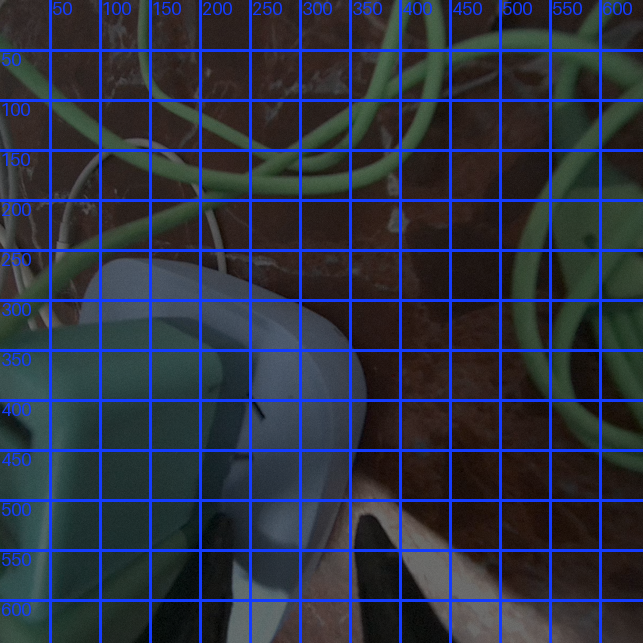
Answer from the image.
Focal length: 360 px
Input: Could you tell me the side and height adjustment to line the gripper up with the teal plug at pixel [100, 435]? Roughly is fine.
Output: 3 centimeters left and 5 centimeters up.
